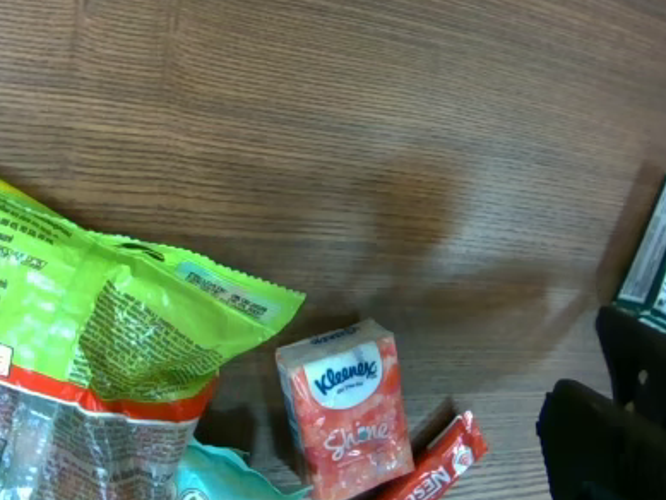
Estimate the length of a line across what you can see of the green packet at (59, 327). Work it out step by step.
True size: about 5.6 cm
Endpoints: (33, 392), (98, 234)
Apparent size = sqrt((98 - 33)^2 + (392 - 234)^2) = 171 px
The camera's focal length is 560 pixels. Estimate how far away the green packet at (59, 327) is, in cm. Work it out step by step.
Distance from the camera = focal length * true size / apparent size = 560 * 5.6 / 171 = 18.3 cm
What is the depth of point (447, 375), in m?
0.304
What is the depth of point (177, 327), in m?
0.200
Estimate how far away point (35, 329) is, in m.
0.182
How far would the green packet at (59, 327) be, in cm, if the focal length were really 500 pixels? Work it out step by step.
Distance from the camera = focal length * true size / apparent size = 500 * 5.6 / 171 = 16.4 cm
